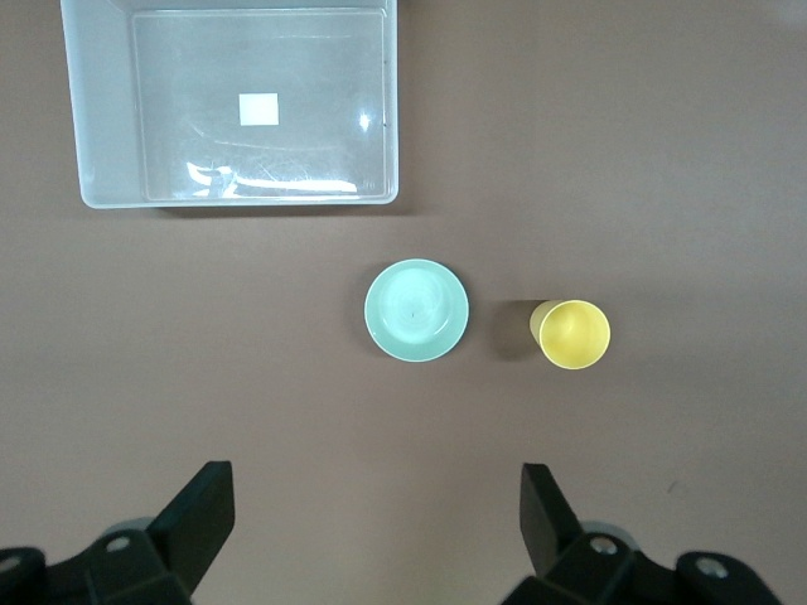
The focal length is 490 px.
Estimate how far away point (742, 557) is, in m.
0.654
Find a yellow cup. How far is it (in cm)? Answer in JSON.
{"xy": [570, 330], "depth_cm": 56.3}
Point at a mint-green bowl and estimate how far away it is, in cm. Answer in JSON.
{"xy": [416, 305], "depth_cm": 60.4}
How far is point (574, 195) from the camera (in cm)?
58.7
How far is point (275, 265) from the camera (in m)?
0.596
